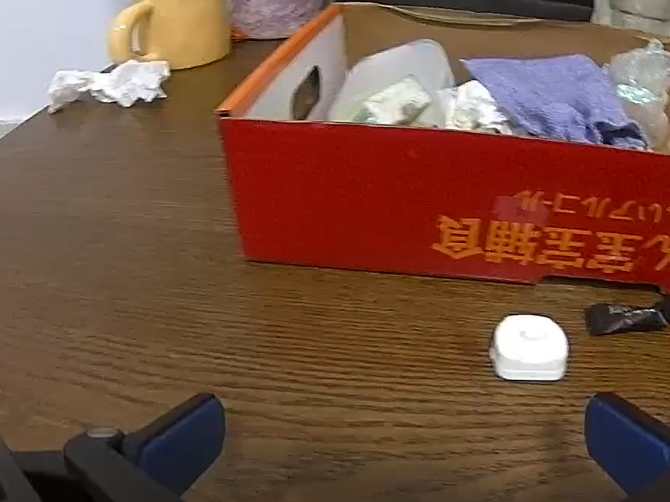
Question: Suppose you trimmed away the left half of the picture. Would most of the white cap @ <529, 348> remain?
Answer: Yes.

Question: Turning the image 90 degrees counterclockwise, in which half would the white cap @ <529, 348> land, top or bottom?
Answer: Top.

